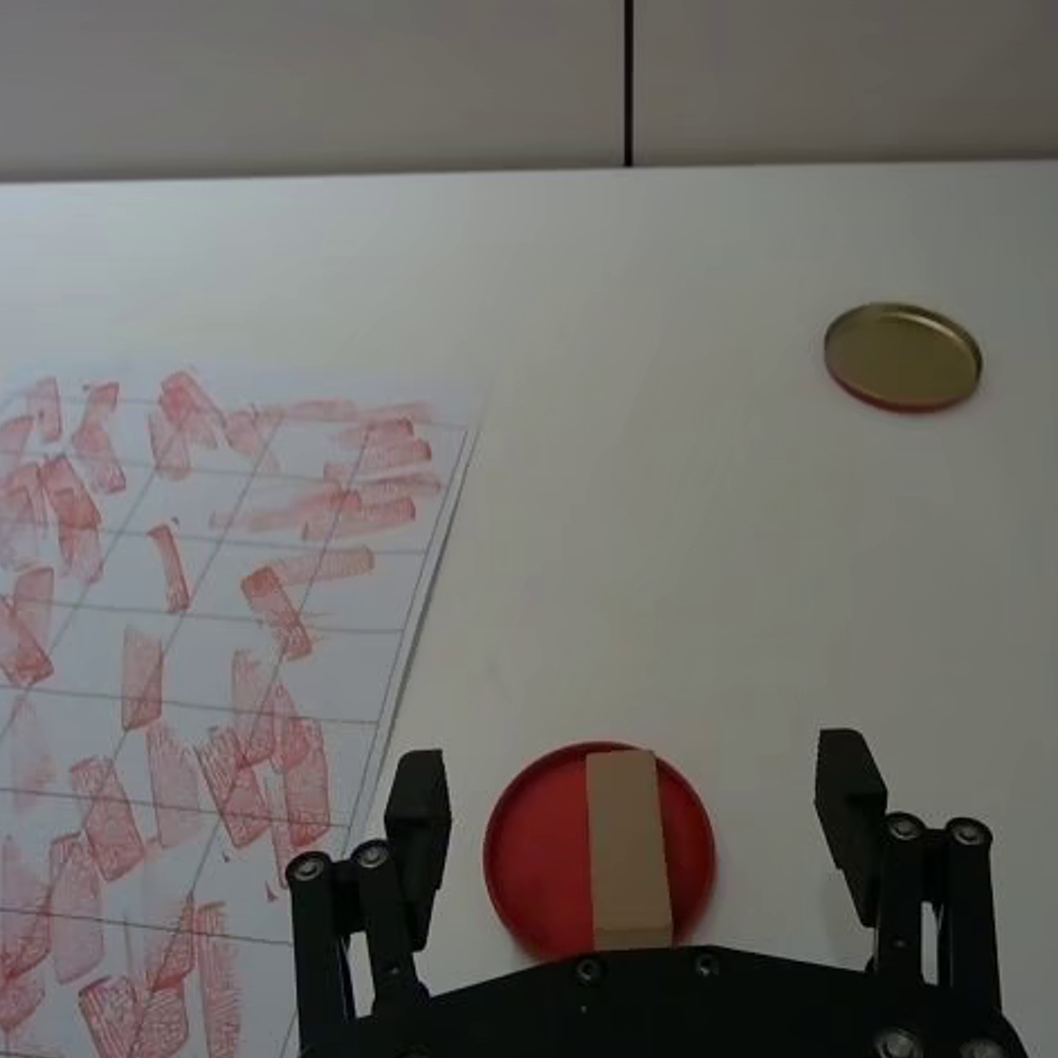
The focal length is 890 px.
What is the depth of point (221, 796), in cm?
25.7
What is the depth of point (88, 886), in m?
0.242
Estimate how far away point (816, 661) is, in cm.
28.3
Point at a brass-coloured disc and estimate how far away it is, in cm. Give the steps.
Location: (904, 358)
Opposite edges: (825, 358), (980, 358)
Span in the image = 980 - 825 = 155 px
Actual span ~ 6.4 cm
Depth = focal length * actual span / span in the image = 890 * 6.4 / 155 = 36.7 cm
